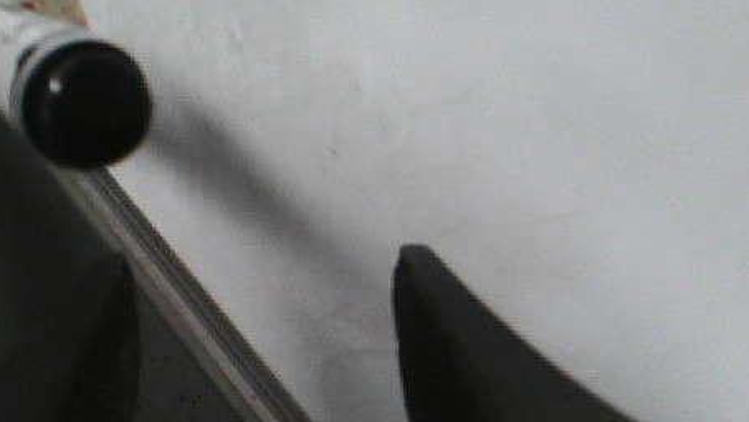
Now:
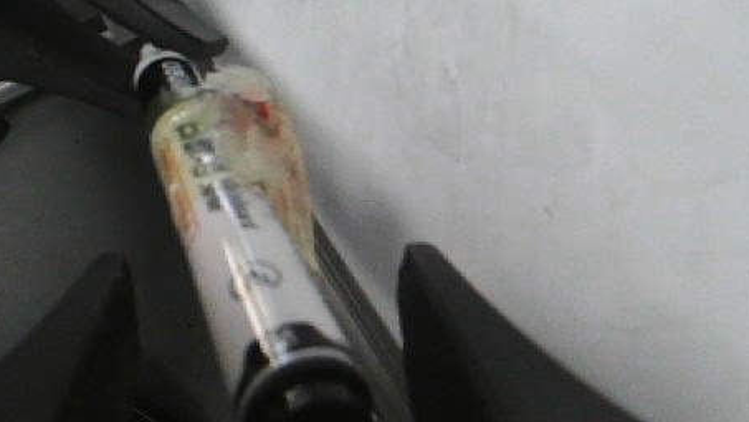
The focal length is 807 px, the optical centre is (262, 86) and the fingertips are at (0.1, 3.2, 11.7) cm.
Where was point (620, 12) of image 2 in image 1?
out of view
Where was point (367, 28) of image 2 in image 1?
[158, 5]
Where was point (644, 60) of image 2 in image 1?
out of view
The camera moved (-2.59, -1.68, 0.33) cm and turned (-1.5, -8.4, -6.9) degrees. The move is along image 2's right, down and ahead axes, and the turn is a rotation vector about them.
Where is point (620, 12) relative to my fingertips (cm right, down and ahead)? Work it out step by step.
Match in image 1: out of view, so can't triangulate
Depth: about 20.5 cm
Right of the camera = (x - centre x) * depth / focal length = (620 - 262) * 20.5 / 807 = 9.1 cm
Down from the camera = (y - centre y) * depth / focal length = (12 - 86) * 20.5 / 807 = -1.9 cm
From the fingertips = (right, down, depth) - fingertips = (9.1, -1.9, 20.5) - (0.1, 3.2, 11.7) = (9.0, -5.1, 8.8) cm
Between the fingers? no
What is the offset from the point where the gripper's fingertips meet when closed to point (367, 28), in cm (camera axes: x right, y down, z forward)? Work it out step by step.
Match in image 1: (158, 5)
Lens distortion: small
Corrected for the turn = (158, 5) rotated by (1.5, 8.4, 6.9) degrees = (288, -21)
Shift in x = 288 - 367 = -79 px
Pixels from centre = 288 - 262 = 26 px
Depth = (focal length * move right - pixels from centre * move ahead) / shift = (807 * (-2.59) - 26 * 0.33) / (-79) = (-2090.13 - 8.58) / (-79) = -2098.71 / (-79) = 26.6 cm
Right of the camera = (x - centre x) * depth / focal length = (367 - 262) * 26.6 / 807 = 3.5 cm
Down from the camera = (y - centre y) * depth / focal length = (28 - 86) * 26.6 / 807 = -1.9 cm
From the fingertips = (right, down, depth) - fingertips = (3.5, -1.9, 26.6) - (0.1, 3.2, 11.7) = (3.4, -5.1, 14.9) cm
Between the fingers? no
